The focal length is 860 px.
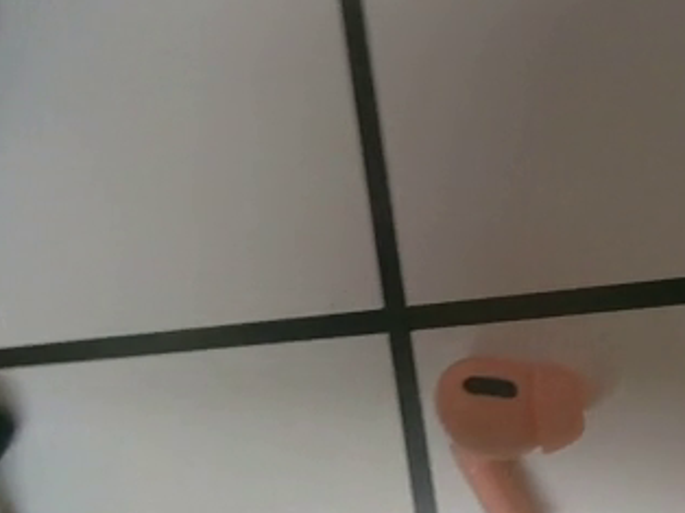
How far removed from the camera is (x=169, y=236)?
0.149 m

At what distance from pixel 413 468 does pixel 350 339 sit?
0.023 metres

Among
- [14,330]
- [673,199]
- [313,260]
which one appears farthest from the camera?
[14,330]

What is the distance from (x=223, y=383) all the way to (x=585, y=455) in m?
0.061

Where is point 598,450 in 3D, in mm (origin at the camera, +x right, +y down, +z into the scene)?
(39, 30, 128)

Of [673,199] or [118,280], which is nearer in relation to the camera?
[673,199]

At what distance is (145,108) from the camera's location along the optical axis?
14.7 cm

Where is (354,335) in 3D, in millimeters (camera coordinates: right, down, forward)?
(2, 13, 140)

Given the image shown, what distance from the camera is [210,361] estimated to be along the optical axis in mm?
149

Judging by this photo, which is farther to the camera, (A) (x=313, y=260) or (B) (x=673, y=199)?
(A) (x=313, y=260)

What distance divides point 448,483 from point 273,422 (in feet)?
0.102

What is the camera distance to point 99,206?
153mm

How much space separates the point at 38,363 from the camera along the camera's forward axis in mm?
161

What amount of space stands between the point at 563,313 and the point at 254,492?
62 mm

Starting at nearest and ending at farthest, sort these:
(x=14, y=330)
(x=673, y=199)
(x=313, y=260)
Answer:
(x=673, y=199), (x=313, y=260), (x=14, y=330)

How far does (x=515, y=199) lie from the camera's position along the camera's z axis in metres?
0.128

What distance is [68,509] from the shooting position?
163 millimetres

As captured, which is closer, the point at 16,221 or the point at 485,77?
the point at 485,77

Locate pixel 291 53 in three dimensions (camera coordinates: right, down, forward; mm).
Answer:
(-8, -32, 138)

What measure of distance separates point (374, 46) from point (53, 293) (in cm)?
7.2

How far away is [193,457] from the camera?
0.153 m

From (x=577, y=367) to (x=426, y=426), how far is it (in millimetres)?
26

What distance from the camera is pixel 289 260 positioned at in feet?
0.466
